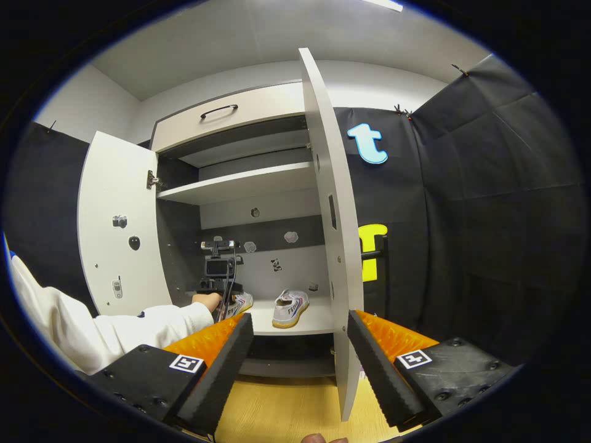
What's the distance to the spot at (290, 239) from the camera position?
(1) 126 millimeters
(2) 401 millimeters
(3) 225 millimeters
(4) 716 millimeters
(4)
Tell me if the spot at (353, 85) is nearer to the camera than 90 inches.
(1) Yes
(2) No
(1)
